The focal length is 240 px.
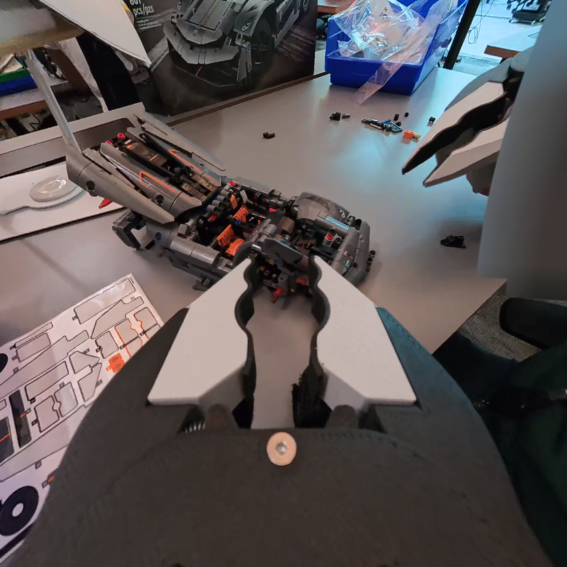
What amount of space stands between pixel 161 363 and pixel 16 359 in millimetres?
248

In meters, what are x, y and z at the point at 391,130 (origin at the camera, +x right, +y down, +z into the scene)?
(0.188, -0.267, 0.414)

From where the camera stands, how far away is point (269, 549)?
38mm

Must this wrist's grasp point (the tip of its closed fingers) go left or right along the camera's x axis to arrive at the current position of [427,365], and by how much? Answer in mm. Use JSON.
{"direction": "right", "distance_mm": 43}

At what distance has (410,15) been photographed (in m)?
0.499

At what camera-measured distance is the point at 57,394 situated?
0.635ft

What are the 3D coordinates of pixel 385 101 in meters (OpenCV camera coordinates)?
(0.209, -0.373, 0.488)

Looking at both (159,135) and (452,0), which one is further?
(452,0)

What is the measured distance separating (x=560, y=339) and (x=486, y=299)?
0.220 m

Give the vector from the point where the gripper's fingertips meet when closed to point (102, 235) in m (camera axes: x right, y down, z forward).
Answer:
(-0.229, -0.045, 0.149)

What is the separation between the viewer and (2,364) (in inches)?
8.24

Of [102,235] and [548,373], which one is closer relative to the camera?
[548,373]

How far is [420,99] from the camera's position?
1.590 ft

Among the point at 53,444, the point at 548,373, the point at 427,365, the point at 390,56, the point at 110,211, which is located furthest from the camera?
the point at 390,56

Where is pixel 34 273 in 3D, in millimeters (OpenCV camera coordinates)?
(-283, -12, 271)

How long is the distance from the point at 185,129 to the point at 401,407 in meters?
0.562

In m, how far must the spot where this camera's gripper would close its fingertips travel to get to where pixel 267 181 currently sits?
0.243

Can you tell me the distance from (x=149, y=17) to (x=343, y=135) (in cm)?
37.2

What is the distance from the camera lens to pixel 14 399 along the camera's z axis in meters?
0.193

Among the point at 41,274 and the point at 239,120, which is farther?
the point at 239,120

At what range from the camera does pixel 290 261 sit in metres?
0.193

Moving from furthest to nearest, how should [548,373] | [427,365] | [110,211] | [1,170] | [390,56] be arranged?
1. [390,56]
2. [1,170]
3. [110,211]
4. [548,373]
5. [427,365]

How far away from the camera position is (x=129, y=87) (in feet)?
2.849

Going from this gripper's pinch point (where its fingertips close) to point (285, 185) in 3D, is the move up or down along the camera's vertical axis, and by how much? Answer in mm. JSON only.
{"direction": "up", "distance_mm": 125}

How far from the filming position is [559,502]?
16.8 cm

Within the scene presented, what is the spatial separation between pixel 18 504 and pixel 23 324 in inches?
6.02
